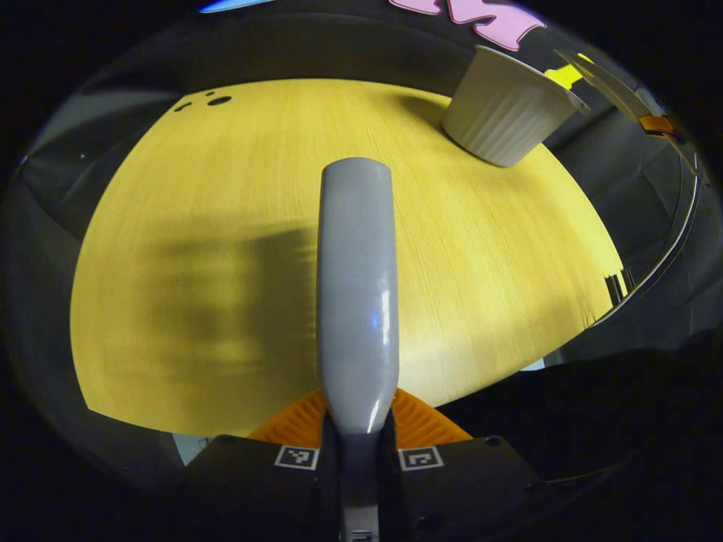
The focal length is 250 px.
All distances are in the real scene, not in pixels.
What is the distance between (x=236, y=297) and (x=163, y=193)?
0.212 meters

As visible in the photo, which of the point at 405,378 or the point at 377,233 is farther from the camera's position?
the point at 405,378

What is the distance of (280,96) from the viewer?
36.4 cm

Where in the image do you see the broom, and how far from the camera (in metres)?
(356, 293), 0.106 metres

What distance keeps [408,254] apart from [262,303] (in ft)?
0.537

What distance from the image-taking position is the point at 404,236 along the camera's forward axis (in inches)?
10.92

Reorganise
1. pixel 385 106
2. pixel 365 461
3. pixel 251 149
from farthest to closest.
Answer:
pixel 385 106, pixel 251 149, pixel 365 461

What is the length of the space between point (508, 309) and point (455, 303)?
0.084m

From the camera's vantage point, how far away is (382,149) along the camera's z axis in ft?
1.090

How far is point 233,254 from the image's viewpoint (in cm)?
22.8

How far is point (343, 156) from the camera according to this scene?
30.9cm

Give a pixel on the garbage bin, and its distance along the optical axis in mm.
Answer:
[508, 111], 257 mm

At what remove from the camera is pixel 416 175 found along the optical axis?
1.061ft

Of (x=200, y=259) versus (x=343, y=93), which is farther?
(x=343, y=93)

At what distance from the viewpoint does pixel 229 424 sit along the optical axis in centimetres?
16.3

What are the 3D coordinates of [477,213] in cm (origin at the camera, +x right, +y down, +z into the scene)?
(16.8, -9.5, 31.9)

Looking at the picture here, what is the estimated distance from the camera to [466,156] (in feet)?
1.241

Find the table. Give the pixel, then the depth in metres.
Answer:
(484, 271), 0.282 metres

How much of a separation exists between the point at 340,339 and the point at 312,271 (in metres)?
0.147

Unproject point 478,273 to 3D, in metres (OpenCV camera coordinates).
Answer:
(0.145, 0.003, 0.279)
